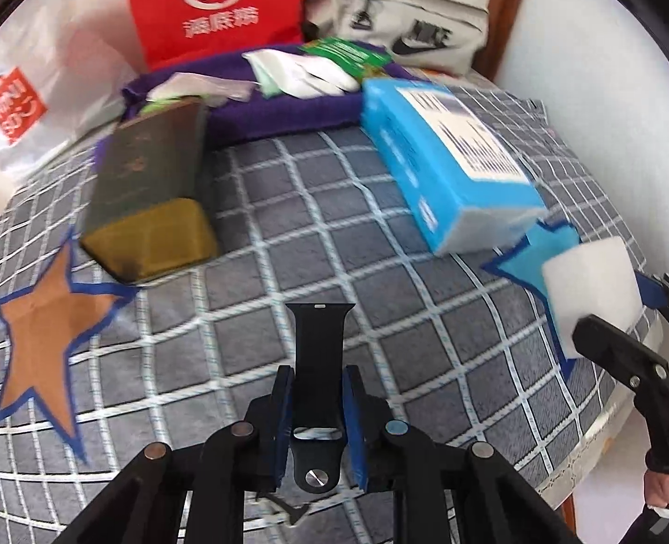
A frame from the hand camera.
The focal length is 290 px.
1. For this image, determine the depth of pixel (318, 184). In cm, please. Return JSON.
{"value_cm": 21.2}
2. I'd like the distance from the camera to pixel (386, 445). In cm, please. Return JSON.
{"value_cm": 6.9}
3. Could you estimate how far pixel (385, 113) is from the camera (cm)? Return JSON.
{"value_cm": 19.8}
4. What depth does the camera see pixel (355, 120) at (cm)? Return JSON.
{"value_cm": 24.8}
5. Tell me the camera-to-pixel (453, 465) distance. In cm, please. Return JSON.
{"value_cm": 6.2}
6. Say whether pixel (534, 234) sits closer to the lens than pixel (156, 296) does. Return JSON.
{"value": false}
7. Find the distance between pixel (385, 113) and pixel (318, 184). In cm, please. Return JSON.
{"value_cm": 8.0}
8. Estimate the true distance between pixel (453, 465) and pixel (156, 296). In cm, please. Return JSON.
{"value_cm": 18.0}
